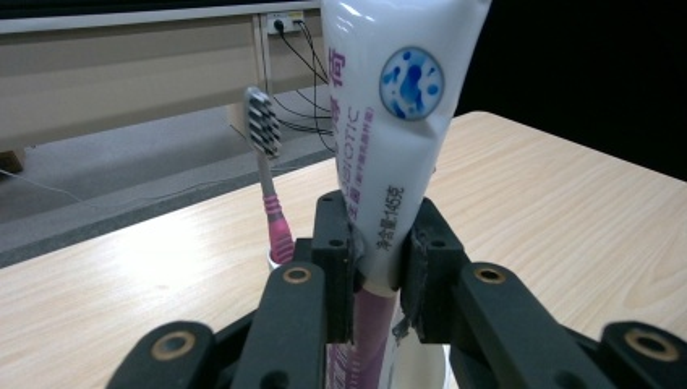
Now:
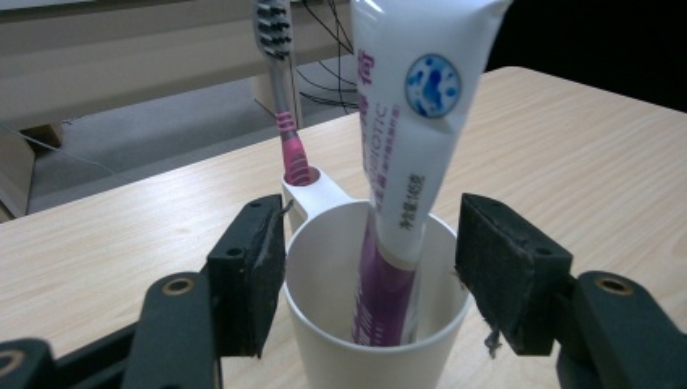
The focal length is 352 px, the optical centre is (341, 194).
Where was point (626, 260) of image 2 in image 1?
[585, 312]
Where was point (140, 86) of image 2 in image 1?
[112, 113]
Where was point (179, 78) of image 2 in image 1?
[153, 105]
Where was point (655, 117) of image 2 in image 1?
[606, 166]
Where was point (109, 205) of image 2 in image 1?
[84, 258]
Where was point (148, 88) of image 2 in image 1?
[121, 115]
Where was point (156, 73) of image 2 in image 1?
[130, 100]
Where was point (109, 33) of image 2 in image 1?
[82, 60]
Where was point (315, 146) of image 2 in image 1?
[293, 194]
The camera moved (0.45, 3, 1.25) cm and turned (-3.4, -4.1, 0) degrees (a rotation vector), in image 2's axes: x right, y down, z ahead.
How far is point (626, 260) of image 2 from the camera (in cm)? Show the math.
Match in image 1: (585, 312)
Lens distortion: small
Corrected for the turn = (585, 312) rotated by (3.4, 4.1, 0) degrees = (619, 295)
Disparity in y = 295 - 260 = 35 px
Pixels from centre = 295 - 194 = 101 px
Depth = (focal length * move down - pixels from centre * move ahead) / disparity = (352 * 3 - 101 * 1.25) / 35 = (1056 - 126.25) / 35 = 929.75 / 35 = 26.6 cm
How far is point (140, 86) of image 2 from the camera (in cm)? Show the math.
Match in image 1: (112, 113)
Lens distortion: small
Corrected for the turn = (112, 113) rotated by (3.4, 4.1, 0) degrees = (143, 95)
Disparity in y = 95 - 86 = 9 px, too small to triangulate
Depth by eye ~ 133.5 cm
